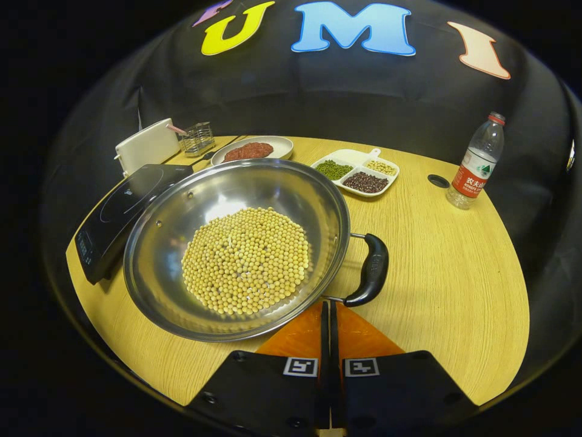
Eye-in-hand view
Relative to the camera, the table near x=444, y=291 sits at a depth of 16.7 centimetres.
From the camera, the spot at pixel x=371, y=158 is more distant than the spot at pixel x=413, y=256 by 18.5 centimetres.
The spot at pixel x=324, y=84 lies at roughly 44.3 centimetres from the camera.
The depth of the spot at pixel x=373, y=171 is 35.5 centimetres.
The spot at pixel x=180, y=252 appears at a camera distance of 24.5 centimetres.
